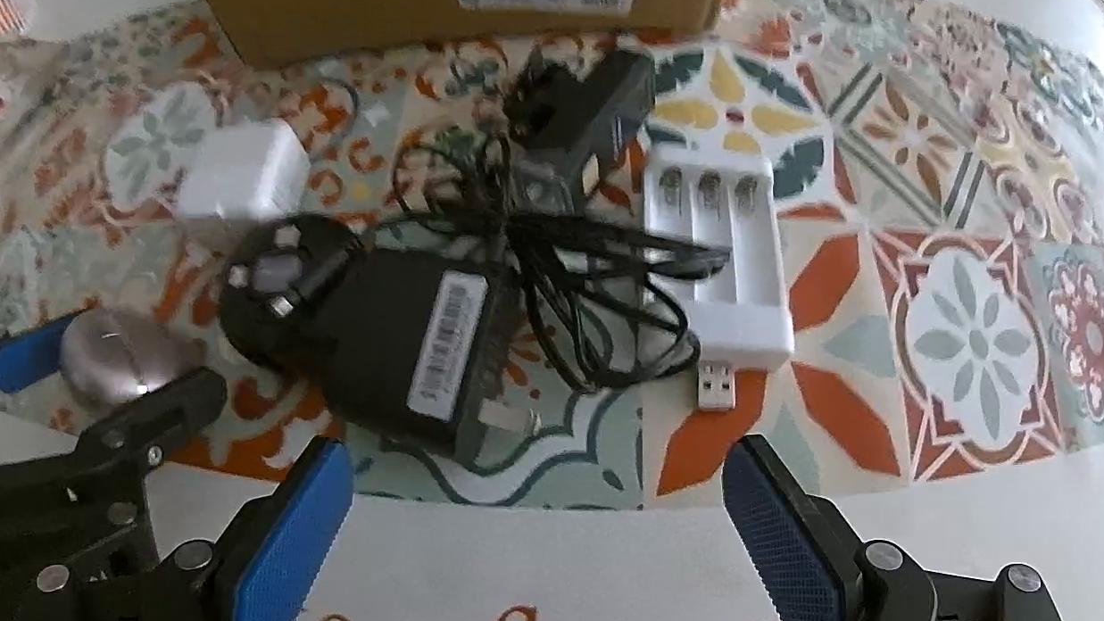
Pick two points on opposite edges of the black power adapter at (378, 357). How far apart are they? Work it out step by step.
Real size ≈ 4.9 cm
Opposite edges: (361, 424), (406, 251)
Apparent size = √((406 - 361)² + (424 - 251)²) = 179 px
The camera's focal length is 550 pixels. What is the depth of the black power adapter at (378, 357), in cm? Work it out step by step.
Distance = focal length · real size / apparent size = 550 · 4.9 / 179 = 15.1 cm
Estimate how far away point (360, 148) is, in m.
0.21
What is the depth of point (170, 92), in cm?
24.5
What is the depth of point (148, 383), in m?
0.14
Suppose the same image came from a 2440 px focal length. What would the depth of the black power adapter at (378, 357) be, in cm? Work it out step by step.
Distance = focal length · real size / apparent size = 2440 · 4.9 / 179 = 66.8 cm
